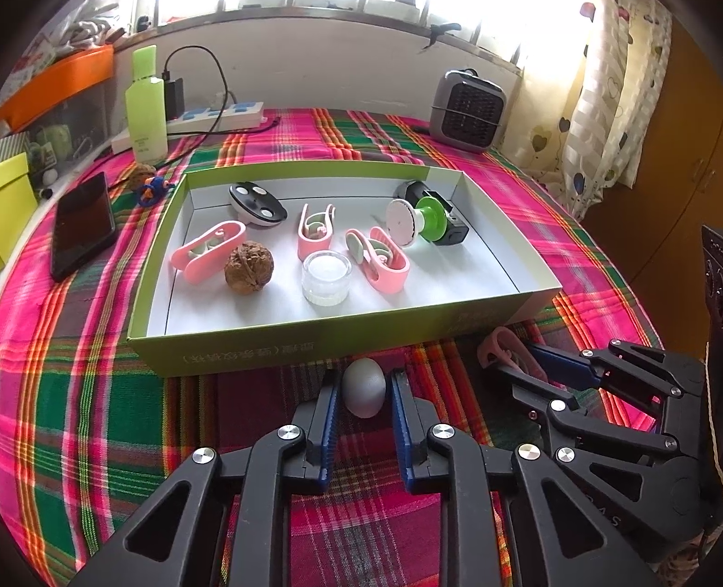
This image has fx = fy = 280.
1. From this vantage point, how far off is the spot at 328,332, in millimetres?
About 114 millimetres from the camera.
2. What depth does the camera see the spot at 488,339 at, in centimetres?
About 14.3 centimetres.
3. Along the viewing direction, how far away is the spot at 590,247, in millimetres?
I'd say 292 millimetres.
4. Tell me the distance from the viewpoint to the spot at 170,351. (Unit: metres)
About 0.095 metres.
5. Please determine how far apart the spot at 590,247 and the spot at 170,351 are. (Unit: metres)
About 0.448 metres, straight-line.
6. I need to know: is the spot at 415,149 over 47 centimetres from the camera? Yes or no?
No
